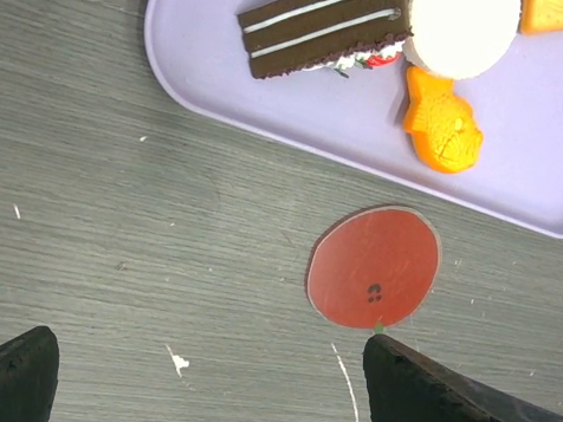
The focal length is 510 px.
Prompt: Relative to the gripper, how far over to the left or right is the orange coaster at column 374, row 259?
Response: right: 9.6 centimetres

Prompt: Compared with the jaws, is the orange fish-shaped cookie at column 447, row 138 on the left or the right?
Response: right

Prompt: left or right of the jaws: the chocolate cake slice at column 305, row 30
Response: right

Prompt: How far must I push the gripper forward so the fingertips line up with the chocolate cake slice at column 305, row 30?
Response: 14.6 centimetres

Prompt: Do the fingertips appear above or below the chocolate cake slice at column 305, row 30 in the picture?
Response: below

